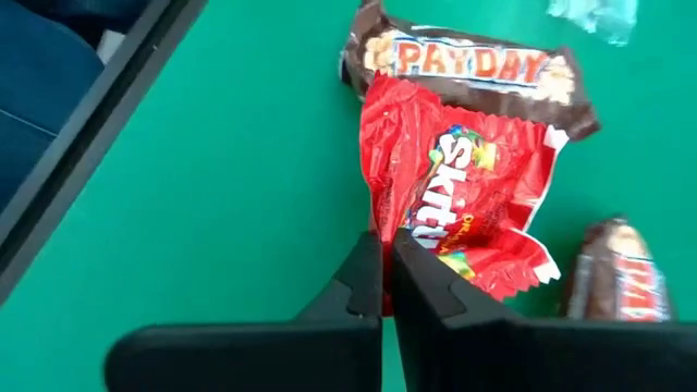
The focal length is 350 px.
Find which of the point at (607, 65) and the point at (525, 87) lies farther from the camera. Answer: the point at (607, 65)
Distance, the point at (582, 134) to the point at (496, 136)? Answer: approx. 4.2 cm
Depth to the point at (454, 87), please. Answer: approx. 12.7 cm
